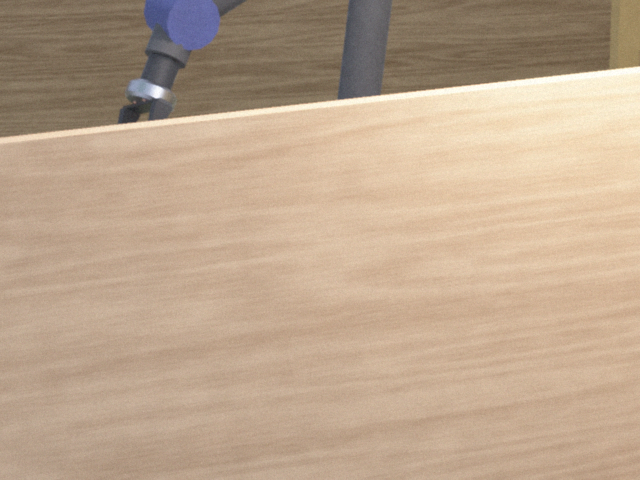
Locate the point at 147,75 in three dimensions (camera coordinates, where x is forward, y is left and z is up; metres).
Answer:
(2.861, 0.248, 0.236)

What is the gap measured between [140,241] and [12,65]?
410.5 cm

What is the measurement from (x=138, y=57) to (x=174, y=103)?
3.348 m

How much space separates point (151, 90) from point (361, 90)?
32.5 centimetres

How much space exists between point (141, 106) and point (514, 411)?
81.8cm

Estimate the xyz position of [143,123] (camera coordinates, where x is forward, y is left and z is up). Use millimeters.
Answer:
(2094, 185, 122)

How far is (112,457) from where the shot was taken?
2190 mm

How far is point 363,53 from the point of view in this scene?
2944 millimetres

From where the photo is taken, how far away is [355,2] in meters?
2.932

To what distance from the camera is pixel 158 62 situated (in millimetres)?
2862

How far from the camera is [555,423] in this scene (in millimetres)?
2365

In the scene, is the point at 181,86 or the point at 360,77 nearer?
the point at 360,77

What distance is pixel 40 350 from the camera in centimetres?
212.2

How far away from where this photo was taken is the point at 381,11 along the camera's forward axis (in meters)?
2.931

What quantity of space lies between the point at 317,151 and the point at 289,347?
227 millimetres

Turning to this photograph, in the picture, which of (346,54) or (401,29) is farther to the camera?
(401,29)

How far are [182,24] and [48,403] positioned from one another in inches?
34.17

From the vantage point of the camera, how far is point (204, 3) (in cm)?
286.4

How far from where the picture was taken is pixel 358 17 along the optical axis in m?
2.934

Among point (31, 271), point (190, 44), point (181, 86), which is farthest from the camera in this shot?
point (181, 86)

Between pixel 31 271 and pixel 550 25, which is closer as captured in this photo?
pixel 31 271

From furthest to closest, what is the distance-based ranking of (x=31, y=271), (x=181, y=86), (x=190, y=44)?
(x=181, y=86)
(x=190, y=44)
(x=31, y=271)

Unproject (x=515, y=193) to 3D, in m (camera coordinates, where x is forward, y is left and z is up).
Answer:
(2.248, -0.221, 0.052)
